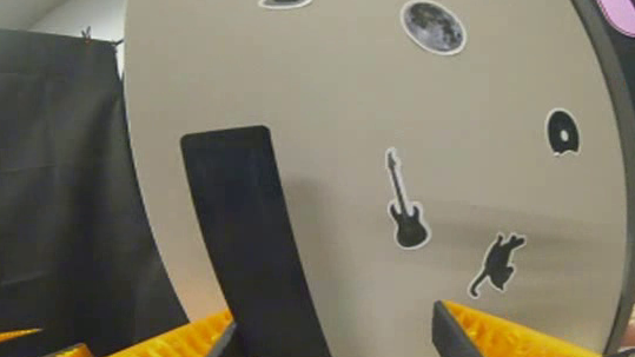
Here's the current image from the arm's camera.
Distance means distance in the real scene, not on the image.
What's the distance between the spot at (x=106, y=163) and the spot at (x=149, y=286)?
approx. 319 millimetres
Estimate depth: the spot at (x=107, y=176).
approx. 721 millimetres
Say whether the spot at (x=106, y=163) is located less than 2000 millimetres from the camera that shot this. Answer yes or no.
yes
